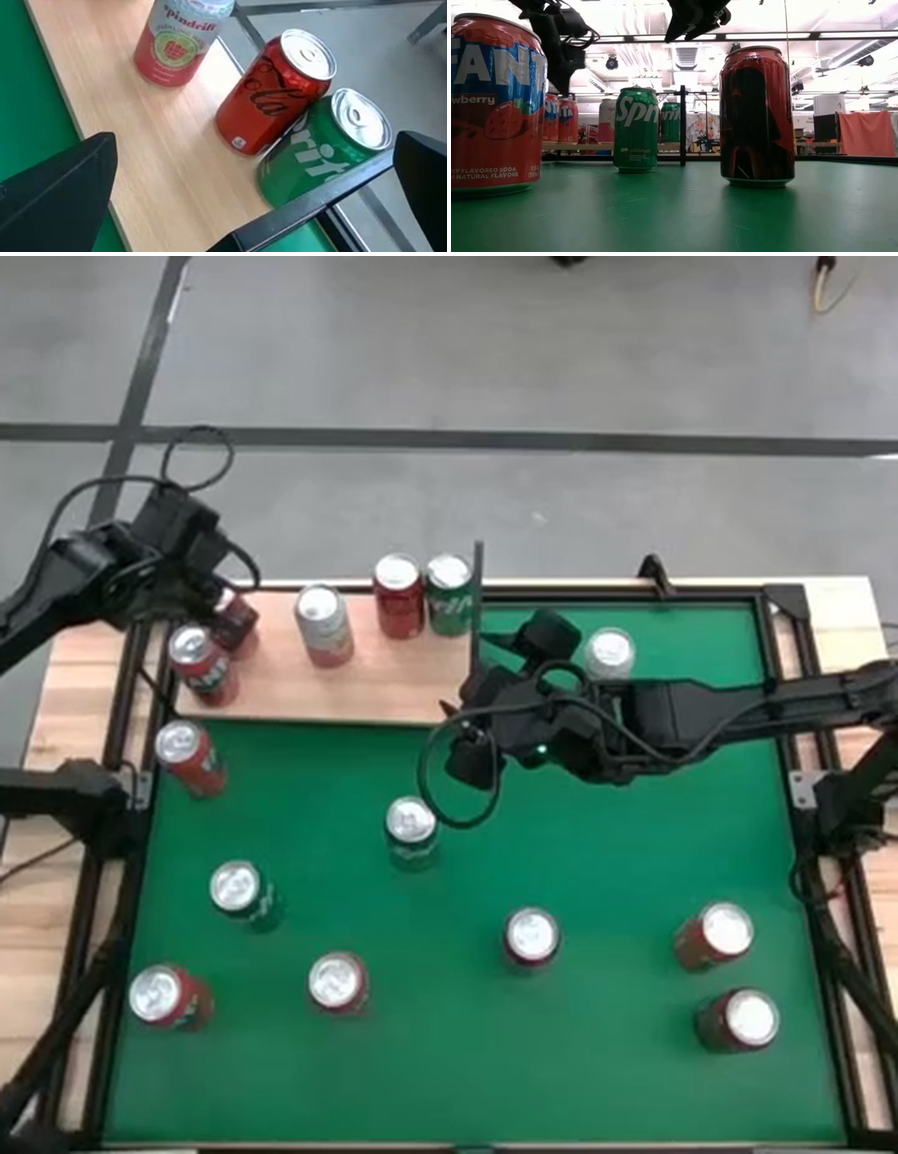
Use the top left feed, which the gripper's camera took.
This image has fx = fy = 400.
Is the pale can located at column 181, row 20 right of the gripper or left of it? left
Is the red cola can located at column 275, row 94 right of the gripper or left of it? right
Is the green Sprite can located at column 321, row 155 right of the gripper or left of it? right
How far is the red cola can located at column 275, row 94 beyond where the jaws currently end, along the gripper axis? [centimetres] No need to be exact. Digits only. 21
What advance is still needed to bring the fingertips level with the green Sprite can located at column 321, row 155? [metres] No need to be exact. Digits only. 0.17
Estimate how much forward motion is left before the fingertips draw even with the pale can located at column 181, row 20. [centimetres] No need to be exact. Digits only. 23
